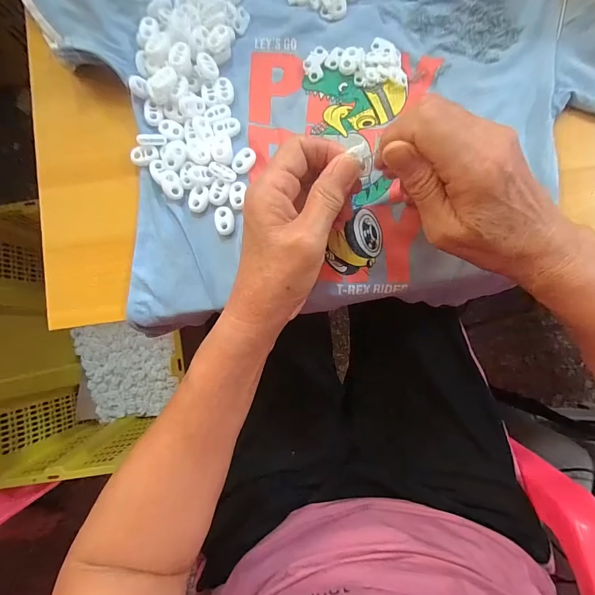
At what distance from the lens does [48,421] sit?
66.5 centimetres

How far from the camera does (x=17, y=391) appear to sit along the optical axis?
617 mm

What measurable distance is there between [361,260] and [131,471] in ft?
0.751

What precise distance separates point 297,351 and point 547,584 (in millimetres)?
323

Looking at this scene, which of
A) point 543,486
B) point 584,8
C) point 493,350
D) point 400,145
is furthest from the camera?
point 493,350

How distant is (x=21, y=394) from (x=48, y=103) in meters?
0.568

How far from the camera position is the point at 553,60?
270mm

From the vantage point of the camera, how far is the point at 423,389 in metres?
0.387

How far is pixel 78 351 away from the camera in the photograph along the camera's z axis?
74.8 cm

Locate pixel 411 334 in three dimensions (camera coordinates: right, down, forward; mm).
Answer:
(135, 44, 398)

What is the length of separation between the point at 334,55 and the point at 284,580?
1.456 feet

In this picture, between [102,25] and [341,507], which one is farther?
[341,507]

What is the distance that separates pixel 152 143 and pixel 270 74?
0.114 metres

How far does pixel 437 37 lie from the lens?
27.9cm

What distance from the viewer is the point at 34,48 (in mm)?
290

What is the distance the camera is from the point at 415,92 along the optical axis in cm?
27.6

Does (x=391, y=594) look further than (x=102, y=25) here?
No

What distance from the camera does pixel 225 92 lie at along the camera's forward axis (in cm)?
27.8

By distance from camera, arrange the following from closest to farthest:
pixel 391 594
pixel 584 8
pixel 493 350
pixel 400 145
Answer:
pixel 400 145, pixel 391 594, pixel 584 8, pixel 493 350

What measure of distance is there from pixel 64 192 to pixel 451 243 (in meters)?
0.314

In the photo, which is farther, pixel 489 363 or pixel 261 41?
pixel 489 363

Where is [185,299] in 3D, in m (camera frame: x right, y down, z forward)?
(-0.090, 0.002, 0.271)

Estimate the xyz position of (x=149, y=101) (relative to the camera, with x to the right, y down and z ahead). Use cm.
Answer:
(-12.1, -16.0, 27.5)
